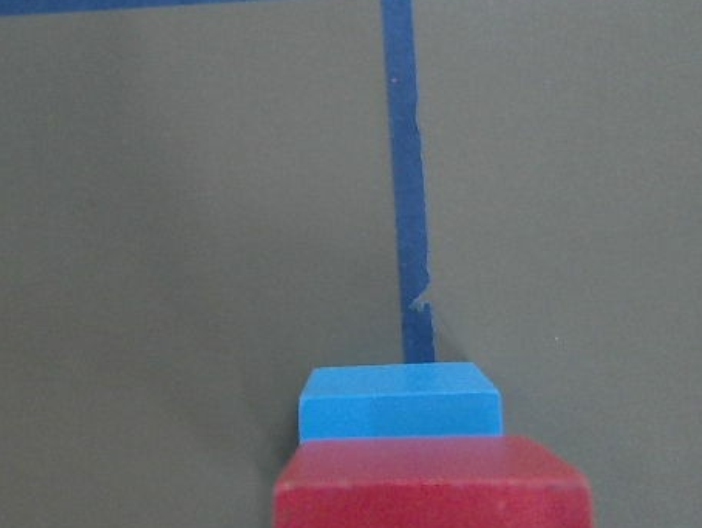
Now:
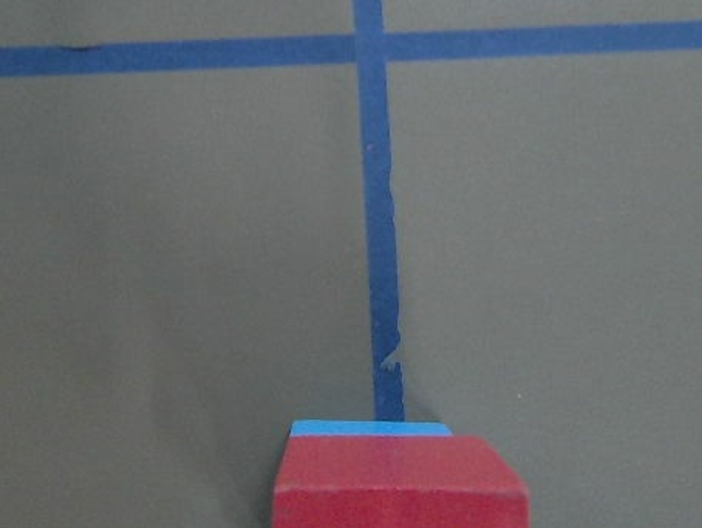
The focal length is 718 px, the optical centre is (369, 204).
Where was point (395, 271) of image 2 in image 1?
[423, 209]
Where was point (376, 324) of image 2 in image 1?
[404, 264]
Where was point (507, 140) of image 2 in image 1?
[541, 69]
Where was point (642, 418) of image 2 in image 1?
[690, 363]
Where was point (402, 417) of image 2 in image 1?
[433, 359]
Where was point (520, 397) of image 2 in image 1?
[558, 340]
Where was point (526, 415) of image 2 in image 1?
[564, 359]
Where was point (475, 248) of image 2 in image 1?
[507, 184]
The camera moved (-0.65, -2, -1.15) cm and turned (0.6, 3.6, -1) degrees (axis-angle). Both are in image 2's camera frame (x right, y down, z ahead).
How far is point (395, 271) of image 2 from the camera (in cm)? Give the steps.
Match in image 1: (423, 209)
Lens distortion: small
Without the rotation = (423, 209) rotated by (-0.6, -3.6, 1) degrees = (378, 217)
Parallax in y = 217 - 271 = -54 px
Pixels from centre = 217 - 204 = 13 px
Depth = (focal length * move down - pixels from centre * move ahead) / parallax = (718 * (-2) - 13 * (-1.15)) / (-54) = (-1436 - (-14.95)) / (-54) = -1421.05 / (-54) = 26.3 cm
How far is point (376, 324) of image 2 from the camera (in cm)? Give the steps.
Match in image 1: (404, 264)
Lens distortion: small
Without the rotation = (404, 264) rotated by (-0.6, -3.6, 1) degrees = (358, 272)
Parallax in y = 272 - 324 = -52 px
Pixels from centre = 272 - 204 = 68 px
Depth = (focal length * move down - pixels from centre * move ahead) / parallax = (718 * (-2) - 68 * (-1.15)) / (-52) = (-1436 - (-78.2)) / (-52) = -1357.8 / (-52) = 26.1 cm
